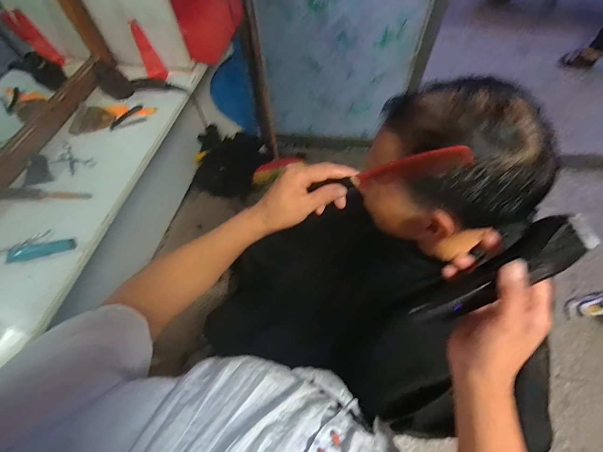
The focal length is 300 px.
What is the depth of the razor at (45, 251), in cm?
71.9
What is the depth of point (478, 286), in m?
0.263
